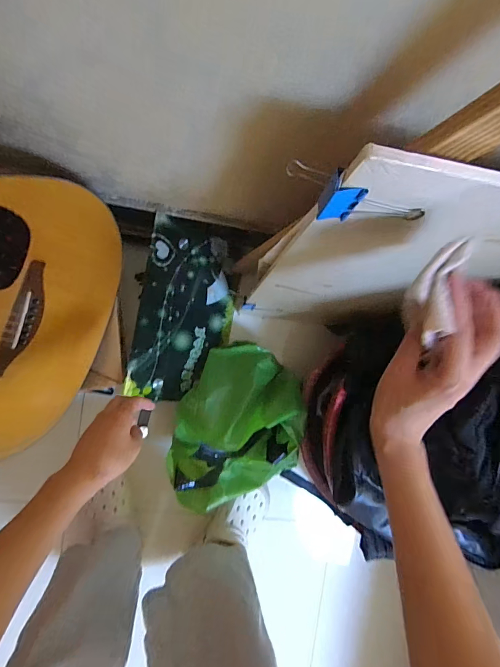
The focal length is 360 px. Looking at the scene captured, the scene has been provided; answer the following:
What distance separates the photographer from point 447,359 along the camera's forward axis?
27.4 centimetres

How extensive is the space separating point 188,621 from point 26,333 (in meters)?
0.519

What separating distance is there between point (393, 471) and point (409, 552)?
0.059m

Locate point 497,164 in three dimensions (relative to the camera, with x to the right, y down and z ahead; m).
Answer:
(0.239, -0.163, 0.350)

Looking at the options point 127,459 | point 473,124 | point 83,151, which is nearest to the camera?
point 473,124

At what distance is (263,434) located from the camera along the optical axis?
2.401ft

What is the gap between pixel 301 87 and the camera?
30.9cm

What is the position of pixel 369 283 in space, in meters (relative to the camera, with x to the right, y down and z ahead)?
(0.162, -0.068, 0.491)

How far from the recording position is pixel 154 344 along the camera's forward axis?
0.683 m

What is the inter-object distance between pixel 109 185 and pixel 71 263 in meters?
0.144

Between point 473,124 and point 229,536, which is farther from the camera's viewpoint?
point 229,536

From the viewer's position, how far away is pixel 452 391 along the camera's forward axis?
0.918 ft

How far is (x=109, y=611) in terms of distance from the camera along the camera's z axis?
1.742 ft

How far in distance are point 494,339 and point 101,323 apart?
593 millimetres

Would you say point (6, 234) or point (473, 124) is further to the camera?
point (6, 234)

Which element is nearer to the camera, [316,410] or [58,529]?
[58,529]

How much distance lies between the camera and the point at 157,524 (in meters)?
0.916

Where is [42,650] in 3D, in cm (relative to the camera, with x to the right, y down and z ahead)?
(-23.0, 35.1, 40.3)

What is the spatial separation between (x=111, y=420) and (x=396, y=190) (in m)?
0.369

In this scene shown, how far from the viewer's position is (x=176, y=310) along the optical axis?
707 millimetres

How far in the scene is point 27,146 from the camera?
485mm

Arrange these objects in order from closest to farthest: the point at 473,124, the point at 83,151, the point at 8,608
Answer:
the point at 473,124
the point at 8,608
the point at 83,151
